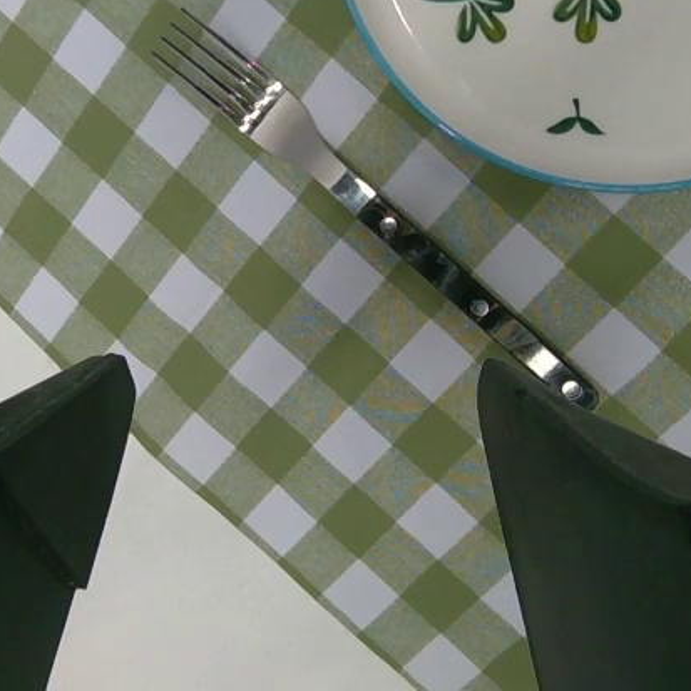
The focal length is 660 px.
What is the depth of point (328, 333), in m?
0.270
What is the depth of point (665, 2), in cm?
21.9
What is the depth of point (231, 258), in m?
0.273
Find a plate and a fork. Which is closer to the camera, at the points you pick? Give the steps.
Plate: pixel (633, 39), depth ≈ 22.3 cm
Fork: pixel (220, 72), depth ≈ 26.1 cm
Compare the depths: 22.3 < 26.1
Answer: plate
